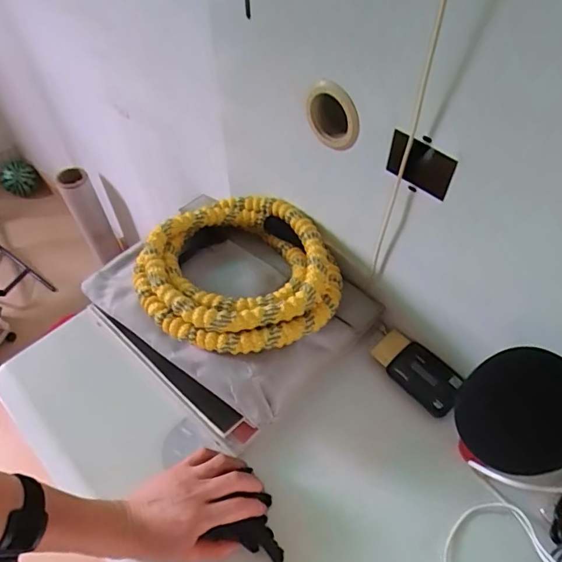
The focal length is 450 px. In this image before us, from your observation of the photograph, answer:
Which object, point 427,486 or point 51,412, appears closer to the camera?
point 427,486

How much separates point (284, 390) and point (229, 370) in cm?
7.0

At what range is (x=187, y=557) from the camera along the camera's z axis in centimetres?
46.2

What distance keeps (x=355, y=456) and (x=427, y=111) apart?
411 millimetres

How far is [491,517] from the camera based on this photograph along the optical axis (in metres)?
0.508

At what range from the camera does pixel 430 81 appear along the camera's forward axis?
37.8 centimetres

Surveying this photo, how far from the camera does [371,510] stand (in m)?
0.525

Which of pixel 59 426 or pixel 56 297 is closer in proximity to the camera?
pixel 59 426

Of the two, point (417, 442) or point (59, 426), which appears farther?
point (59, 426)

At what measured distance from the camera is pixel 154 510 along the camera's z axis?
471 mm

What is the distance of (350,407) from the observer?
0.603 metres

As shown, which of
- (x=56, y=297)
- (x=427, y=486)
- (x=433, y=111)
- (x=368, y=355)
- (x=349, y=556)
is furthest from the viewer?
(x=56, y=297)

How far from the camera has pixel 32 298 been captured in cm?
161.0

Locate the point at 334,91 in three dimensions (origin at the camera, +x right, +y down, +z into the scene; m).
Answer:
(0.057, -0.199, 0.475)

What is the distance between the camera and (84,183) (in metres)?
1.323

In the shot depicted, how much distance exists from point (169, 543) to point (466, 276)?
431 mm

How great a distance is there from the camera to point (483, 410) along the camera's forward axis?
46.0cm

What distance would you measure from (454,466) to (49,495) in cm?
44.7

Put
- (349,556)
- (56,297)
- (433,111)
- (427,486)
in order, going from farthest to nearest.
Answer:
(56,297), (427,486), (349,556), (433,111)

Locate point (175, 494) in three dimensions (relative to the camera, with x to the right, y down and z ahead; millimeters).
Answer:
(-112, 225, 477)

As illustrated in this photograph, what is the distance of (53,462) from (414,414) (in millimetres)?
521

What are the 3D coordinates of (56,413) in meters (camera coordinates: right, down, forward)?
(-0.327, 0.193, 0.659)

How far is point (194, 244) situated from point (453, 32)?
43.2cm
